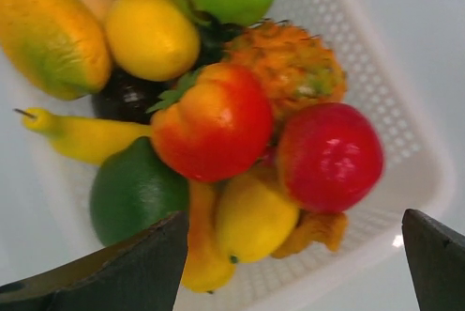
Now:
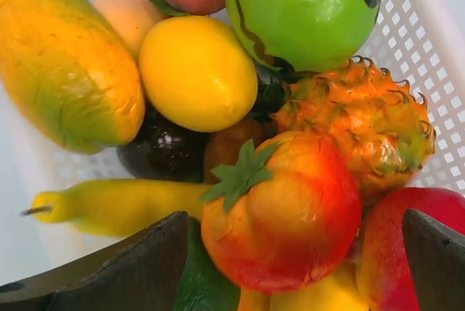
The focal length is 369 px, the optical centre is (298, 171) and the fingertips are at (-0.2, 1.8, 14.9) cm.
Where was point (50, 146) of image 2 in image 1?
[37, 94]
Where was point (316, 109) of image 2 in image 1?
[244, 56]
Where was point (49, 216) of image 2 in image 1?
[33, 123]
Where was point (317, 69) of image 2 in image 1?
[238, 22]
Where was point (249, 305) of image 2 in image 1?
[202, 220]
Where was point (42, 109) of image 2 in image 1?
[28, 58]
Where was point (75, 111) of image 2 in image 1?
[53, 58]
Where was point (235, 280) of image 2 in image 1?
[173, 165]
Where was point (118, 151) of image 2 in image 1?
[91, 102]
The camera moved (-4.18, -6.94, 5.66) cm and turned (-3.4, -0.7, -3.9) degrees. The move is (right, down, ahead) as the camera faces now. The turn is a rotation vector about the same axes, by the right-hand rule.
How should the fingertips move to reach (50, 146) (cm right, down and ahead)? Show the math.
Same point in image 1: (37, 94)
Lens distortion: small
With the camera's turn undone = (37, 94) rotated by (3.4, 0.7, 3.9) degrees = (46, 54)
Disparity in y = 54 − 146 = -92 px
Pixels from centre = 54 − 171 = -117 px
Depth = (focal length × move down − pixels from centre × move ahead) ÷ disparity = (369 × (-6.94) − (-117) × 5.66) ÷ (-92) = (-2560.86 − (-662.22)) ÷ (-92) = -1898.64 ÷ (-92) = 20.6 cm
Right of the camera ≈ -14.0 cm
Down from the camera ≈ -1.4 cm
From the fingertips = (right, down, depth) − fingertips = (-14.0, -1.4, 20.6) − (-0.2, 1.8, 14.9) = (-13.8, -3.2, 5.7) cm
Between the fingers? no
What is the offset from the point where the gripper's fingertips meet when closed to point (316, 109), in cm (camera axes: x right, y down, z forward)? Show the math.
Same point in image 1: (244, 56)
Lens distortion: small
With the camera's turn undone = (244, 56) rotated by (3.4, 0.7, 3.9) degrees = (256, 28)
Disparity in y = 28 − 109 = -81 px
Pixels from centre = 28 − 171 = -143 px
Depth = (focal length × move down − pixels from centre × move ahead) ÷ disparity = (369 × (-6.94) − (-143) × 5.66) ÷ (-81) = (-2560.86 − (-809.38)) ÷ (-81) = -1751.48 ÷ (-81) = 21.6 cm
Right of the camera = (x − centre x) × depth ÷ focal length = (316 − 298) × 21.6 ÷ 369 = 1.1 cm
Down from the camera = (y − centre y) × depth ÷ focal length = (109 − 171) × 21.6 ÷ 369 = -3.6 cm
From the fingertips = (right, down, depth) − fingertips = (1.1, -3.6, 21.6) − (-0.2, 1.8, 14.9) = (1.3, -5.4, 6.7) cm
Between the fingers? no
